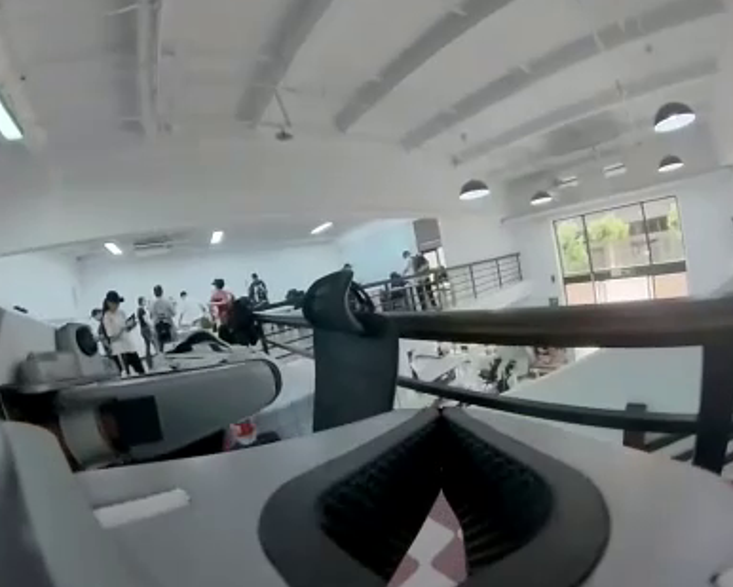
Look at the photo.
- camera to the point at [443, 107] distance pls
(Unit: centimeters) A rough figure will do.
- The camera is 397 cm from the point at [443, 107].
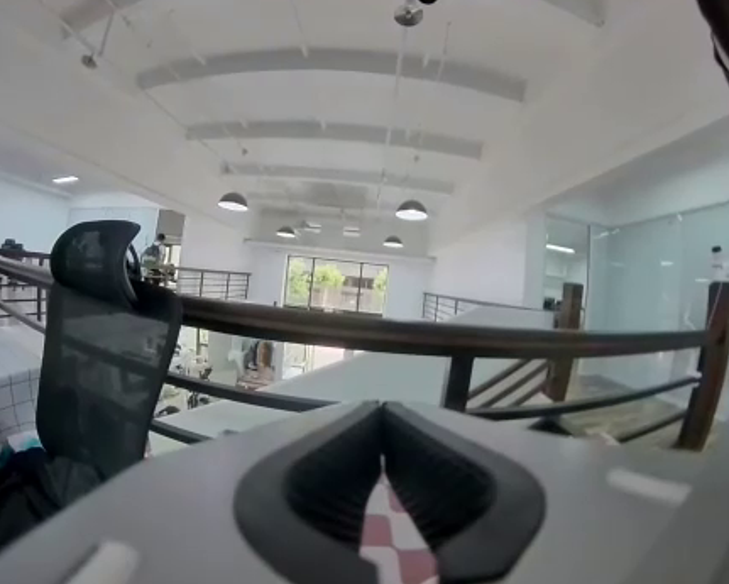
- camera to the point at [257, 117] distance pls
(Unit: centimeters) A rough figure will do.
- The camera is 358 cm from the point at [257, 117].
